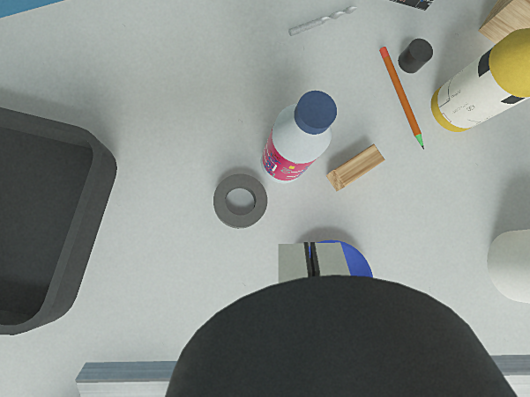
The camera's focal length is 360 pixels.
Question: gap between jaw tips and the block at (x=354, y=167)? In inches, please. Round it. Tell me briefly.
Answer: approx 10 in

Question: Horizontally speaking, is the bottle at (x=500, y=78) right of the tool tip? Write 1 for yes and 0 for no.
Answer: 1

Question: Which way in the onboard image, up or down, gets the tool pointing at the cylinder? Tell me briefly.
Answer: Up.

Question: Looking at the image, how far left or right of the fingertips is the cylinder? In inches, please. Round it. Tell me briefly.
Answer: About 6 in to the right.

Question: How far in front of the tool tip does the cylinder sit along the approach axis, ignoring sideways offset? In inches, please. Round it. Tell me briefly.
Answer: Approx. 13 in.

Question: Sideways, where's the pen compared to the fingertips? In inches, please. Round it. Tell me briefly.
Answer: It comes to 5 in to the right.

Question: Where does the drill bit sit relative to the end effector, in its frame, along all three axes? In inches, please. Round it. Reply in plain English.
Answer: About 1 in to the right, 4 in up and 14 in forward.

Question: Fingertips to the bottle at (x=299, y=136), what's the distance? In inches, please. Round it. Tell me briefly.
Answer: About 6 in from the bottle at (x=299, y=136).

